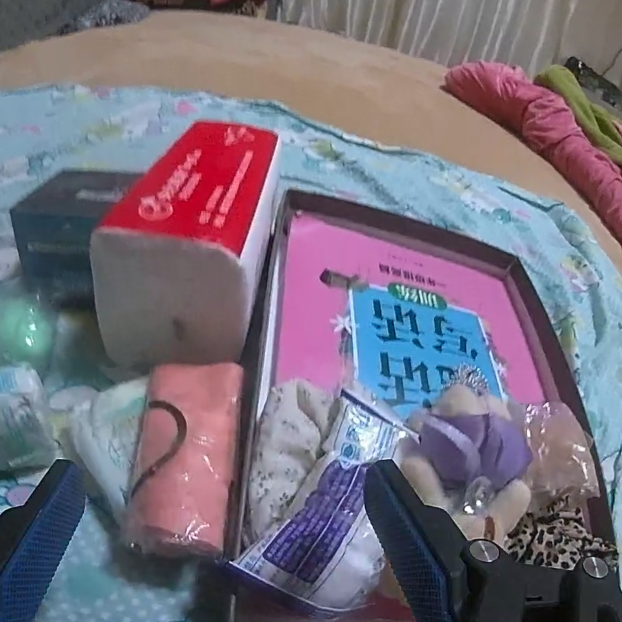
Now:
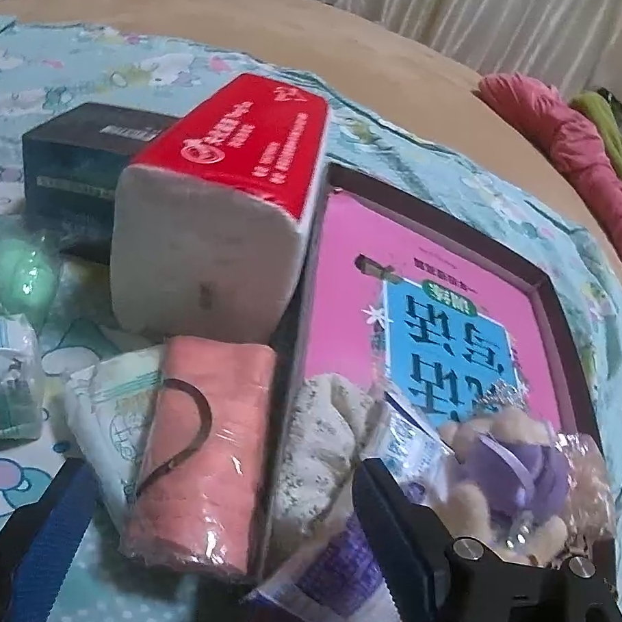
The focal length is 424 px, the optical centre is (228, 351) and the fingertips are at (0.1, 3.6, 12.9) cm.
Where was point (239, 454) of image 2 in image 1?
[211, 454]
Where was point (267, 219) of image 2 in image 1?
[211, 259]
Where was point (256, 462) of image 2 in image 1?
[228, 460]
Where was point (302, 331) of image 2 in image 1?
[264, 347]
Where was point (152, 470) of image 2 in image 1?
[140, 474]
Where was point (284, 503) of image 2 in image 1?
[258, 494]
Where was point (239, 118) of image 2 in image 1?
[189, 168]
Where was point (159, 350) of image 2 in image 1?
[147, 379]
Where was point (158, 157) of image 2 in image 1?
[119, 218]
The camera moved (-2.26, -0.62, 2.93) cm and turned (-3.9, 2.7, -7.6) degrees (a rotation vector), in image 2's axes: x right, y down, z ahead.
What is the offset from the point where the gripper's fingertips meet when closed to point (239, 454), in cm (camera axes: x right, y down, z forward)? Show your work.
Match in image 1: (211, 454)
Lens distortion: small
With the camera's turn undone = (211, 454) rotated by (3.9, -2.7, 7.6) degrees = (180, 420)
Shift in x = 180 − 239 = -59 px
Pixels from centre = 180 − 228 = -48 px
Depth = (focal length × move right − pixels from centre × move ahead) / shift = (424 × (-2.26) − (-48) × 2.93) / (-59) = (-958.24 − (-140.64)) / (-59) = -817.6 / (-59) = 13.9 cm
Right of the camera = (x − centre x) × depth / focal length = (239 − 228) × 13.9 / 424 = 0.4 cm
Down from the camera = (y − centre y) × depth / focal length = (454 − 351) × 13.9 / 424 = 3.4 cm
From the fingertips = (right, down, depth) − fingertips = (0.4, 3.4, 13.9) − (0.1, 3.6, 12.9) = (0.3, -0.2, 1.0) cm
Between the fingers? maybe
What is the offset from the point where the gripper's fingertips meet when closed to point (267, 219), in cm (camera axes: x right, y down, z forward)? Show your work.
Match in image 1: (211, 259)
Lens distortion: small
With the camera's turn undone = (211, 259) rotated by (3.9, -2.7, 7.6) degrees = (205, 225)
Shift in x = 205 − 267 = -62 px
Pixels from centre = 205 − 228 = -23 px
Depth = (focal length × move right − pixels from centre × move ahead) / shift = (424 × (-2.26) − (-23) × 2.93) / (-62) = (-958.24 − (-67.39)) / (-62) = -890.85 / (-62) = 14.4 cm
Right of the camera ≈ 1.4 cm
Down from the camera ≈ -4.7 cm
From the fingertips = (right, down, depth) − fingertips = (1.4, -4.7, 14.4) − (0.1, 3.6, 12.9) = (1.3, -8.3, 1.5) cm
Between the fingers? no
